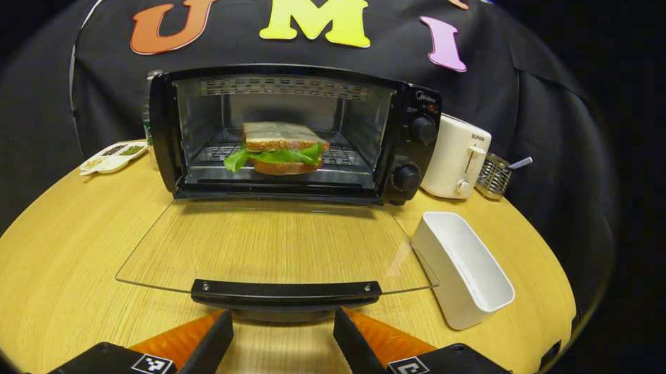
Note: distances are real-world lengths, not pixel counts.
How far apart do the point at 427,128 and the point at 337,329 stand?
0.780ft

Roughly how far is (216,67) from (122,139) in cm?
64.6

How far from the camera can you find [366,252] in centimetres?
22.4

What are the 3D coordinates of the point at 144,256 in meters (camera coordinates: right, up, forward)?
(-0.187, -0.074, 0.156)

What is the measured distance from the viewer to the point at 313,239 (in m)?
0.229

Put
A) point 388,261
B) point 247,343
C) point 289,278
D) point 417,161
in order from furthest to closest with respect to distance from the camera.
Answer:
point 417,161
point 388,261
point 289,278
point 247,343

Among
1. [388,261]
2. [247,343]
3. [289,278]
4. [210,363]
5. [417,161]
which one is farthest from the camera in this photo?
[417,161]

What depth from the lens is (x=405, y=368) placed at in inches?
2.25

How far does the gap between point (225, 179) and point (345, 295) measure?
198 millimetres

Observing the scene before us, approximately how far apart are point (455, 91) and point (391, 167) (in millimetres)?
639

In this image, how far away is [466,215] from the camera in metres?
0.340

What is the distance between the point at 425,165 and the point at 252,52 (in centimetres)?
55.4

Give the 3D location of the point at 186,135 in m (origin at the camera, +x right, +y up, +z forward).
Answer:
(-0.167, 0.077, 0.221)

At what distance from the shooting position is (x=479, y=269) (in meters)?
0.192

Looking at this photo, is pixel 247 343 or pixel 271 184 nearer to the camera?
pixel 247 343

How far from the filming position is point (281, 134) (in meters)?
0.253

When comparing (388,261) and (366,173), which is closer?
(388,261)

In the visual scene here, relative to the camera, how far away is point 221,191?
0.795ft

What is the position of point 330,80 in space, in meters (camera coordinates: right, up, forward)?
(0.003, 0.127, 0.215)

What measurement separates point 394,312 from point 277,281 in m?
0.108

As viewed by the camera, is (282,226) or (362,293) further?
(282,226)

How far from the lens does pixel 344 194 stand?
27.6cm

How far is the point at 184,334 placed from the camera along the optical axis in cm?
7.5
